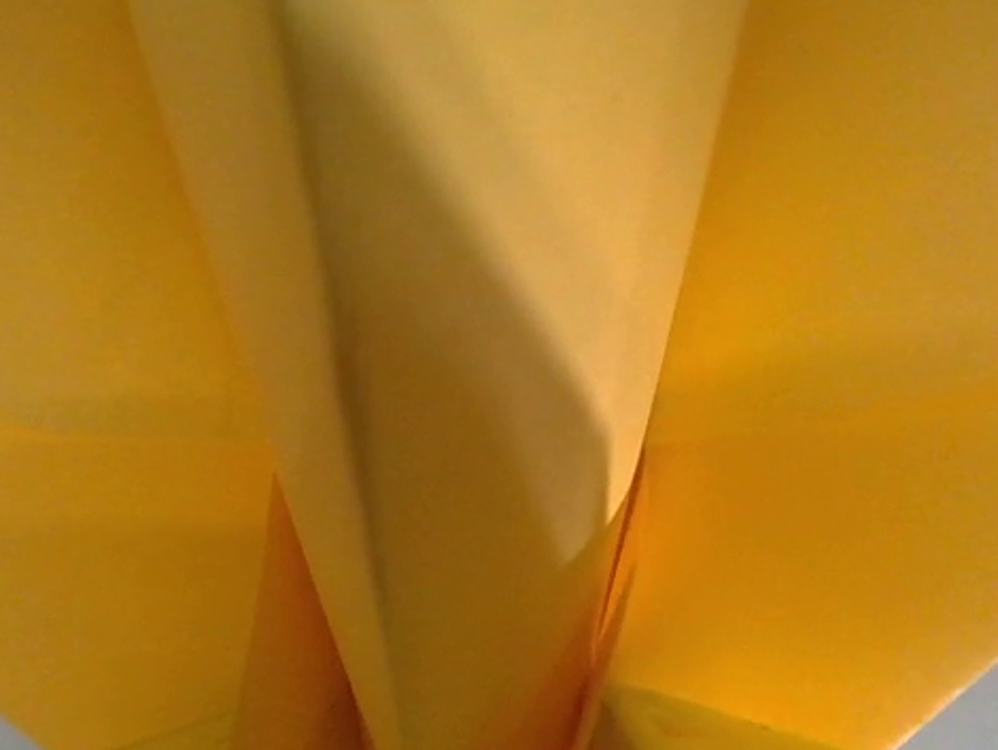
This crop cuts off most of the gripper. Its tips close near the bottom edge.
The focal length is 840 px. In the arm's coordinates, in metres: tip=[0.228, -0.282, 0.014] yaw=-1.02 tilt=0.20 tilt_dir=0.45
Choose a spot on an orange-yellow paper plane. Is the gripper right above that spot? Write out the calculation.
Orange-yellow paper plane: pixel (580, 372)
Spot straight below the gripper: (461, 726)
Error right in the image ≈ 0.012 m
Error up in the image ≈ 0.041 m
Image right, in the arm's axes = (cos(yaw), sin(yaw)) = (cos(-1.02), sin(-1.02)) = (0.523, -0.852)
Image up, in the arm's axes = (-sin(yaw), cos(yaw)) = (0.852, 0.523)
Move = error right × image right + error up × image up = 0.012 × (0.523, -0.852) + 0.041 × (0.852, 0.523) = (0.041, 0.011) m
Target = tip + move = (0.228, -0.282) + (0.041, 0.011) = (0.269, -0.271) m
Length of the move = √(0.041² + 0.011²) = 0.042 m
Lined up (within 0.02 m)? 0.042 ≥ 0.02, so no
